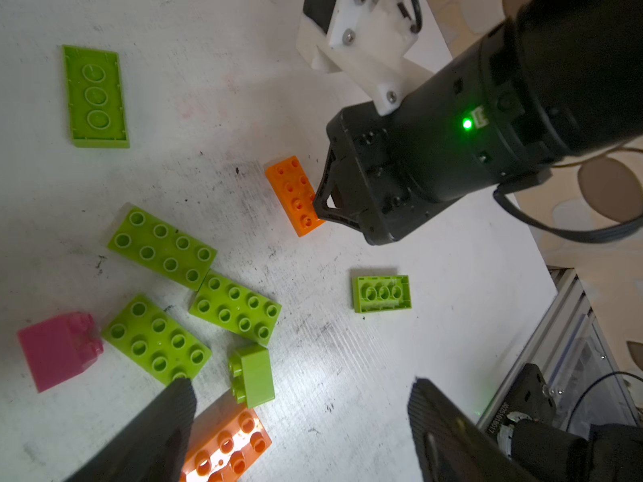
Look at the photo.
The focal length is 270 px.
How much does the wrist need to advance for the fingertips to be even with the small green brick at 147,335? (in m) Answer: The small green brick at 147,335: 0.066 m.
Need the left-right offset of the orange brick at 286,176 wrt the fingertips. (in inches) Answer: About 0.5 in to the left, I think.
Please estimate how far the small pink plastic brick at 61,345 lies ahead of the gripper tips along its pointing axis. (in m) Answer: About 0.039 m along the axis.
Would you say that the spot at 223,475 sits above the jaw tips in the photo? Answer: No.
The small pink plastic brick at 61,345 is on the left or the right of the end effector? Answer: Hmm, left.
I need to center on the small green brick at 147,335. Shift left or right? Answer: Should be left.
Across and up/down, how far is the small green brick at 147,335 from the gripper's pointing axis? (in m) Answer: To center the small green brick at 147,335 on the tool axis, the gripper moves 0.100 m to the left and 0.041 m down.
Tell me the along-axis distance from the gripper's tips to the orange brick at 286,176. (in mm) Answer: Around 169 mm forward.
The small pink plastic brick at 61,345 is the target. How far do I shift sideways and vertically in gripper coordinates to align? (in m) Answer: Move the gripper 0.125 m to the left and 0.021 m down.
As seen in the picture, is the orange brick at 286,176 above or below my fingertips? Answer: The orange brick at 286,176 appears above the fingertips in the picture.
